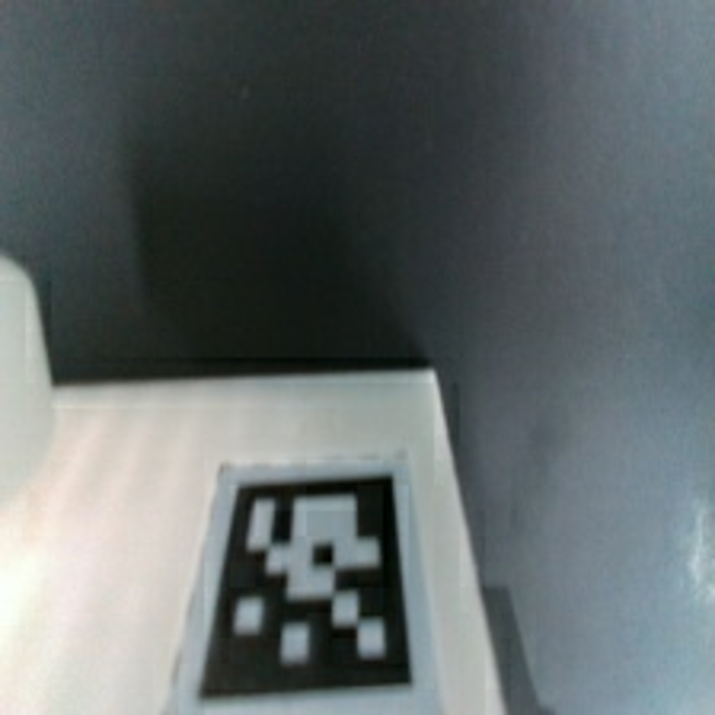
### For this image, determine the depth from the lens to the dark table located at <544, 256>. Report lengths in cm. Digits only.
7.5

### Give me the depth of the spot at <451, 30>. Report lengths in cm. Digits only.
6.7

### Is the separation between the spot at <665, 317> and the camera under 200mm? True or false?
true

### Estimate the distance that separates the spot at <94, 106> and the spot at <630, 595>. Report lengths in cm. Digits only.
9.7

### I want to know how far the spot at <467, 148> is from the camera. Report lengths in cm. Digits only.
7.1

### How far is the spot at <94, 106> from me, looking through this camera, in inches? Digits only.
2.7

